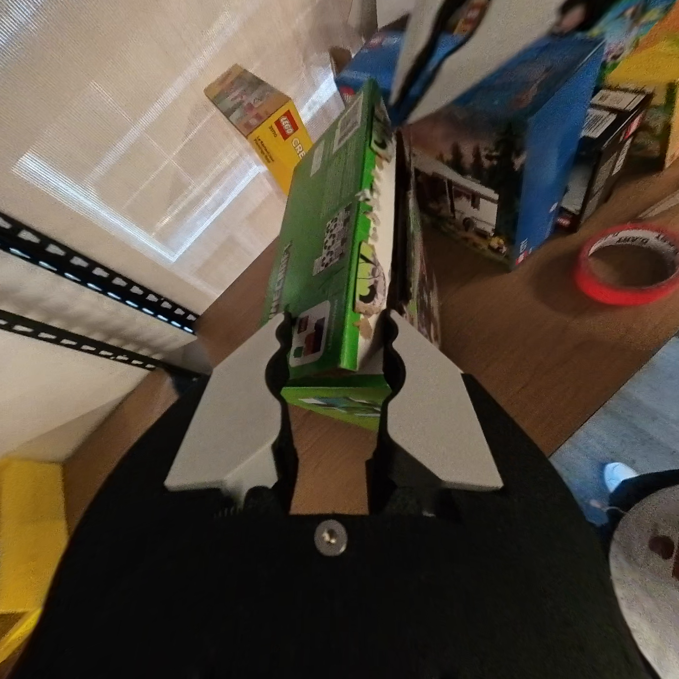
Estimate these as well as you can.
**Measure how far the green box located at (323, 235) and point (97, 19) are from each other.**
Around 453mm, point to point.

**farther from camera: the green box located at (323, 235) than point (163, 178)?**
No

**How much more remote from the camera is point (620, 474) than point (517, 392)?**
My estimate is 756mm.

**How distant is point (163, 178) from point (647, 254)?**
About 678mm.

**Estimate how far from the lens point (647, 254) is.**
Point (647, 254) sits about 339mm away.

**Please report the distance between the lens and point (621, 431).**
1159mm, roughly.

